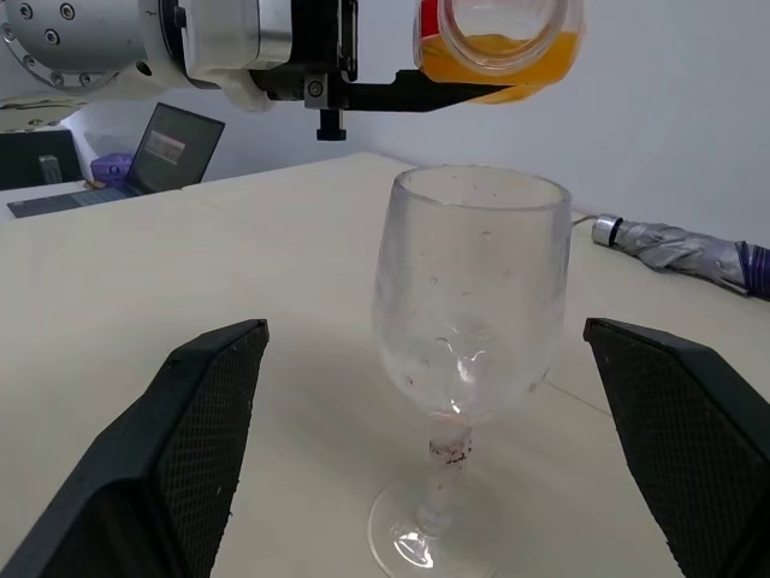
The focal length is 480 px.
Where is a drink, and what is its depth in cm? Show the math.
Location: (496, 54)
Edges: (414, 51), (578, 51)
Size in pixels = 578 - 414 = 164 px
Physical size: about 5.6 cm
Distance = focal length * physical size / size in pixels = 480 * 5.6 / 164 = 16.4 cm
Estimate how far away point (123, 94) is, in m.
0.208
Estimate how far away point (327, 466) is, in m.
0.264
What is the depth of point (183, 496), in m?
0.062
